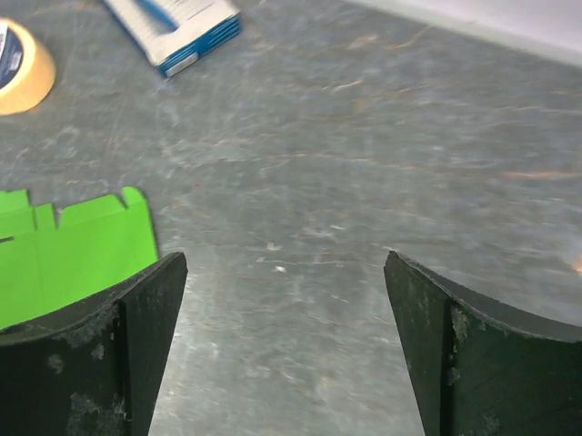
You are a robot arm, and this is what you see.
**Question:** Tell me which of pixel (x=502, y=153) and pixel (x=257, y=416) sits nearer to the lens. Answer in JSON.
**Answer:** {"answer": "pixel (x=257, y=416)"}

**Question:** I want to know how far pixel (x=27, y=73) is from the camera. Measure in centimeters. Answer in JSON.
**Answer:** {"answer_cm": 38.8}

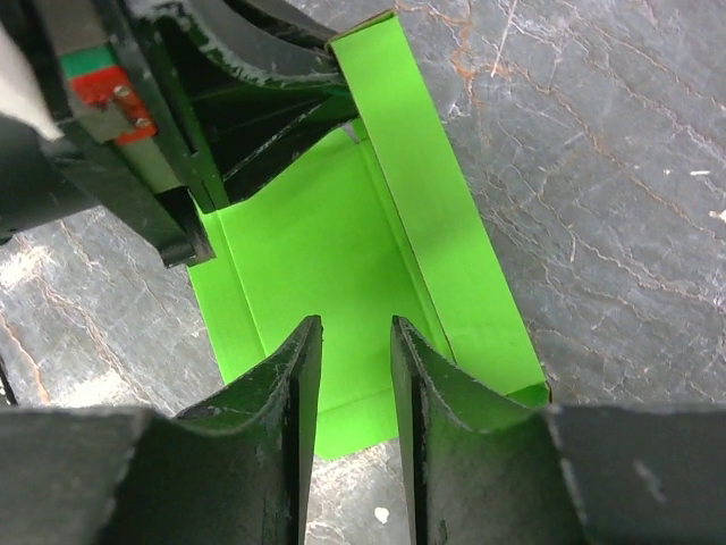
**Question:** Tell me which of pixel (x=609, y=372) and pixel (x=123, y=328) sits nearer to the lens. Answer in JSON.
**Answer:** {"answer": "pixel (x=609, y=372)"}

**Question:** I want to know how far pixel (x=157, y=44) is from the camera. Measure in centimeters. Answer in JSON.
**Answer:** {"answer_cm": 7.7}

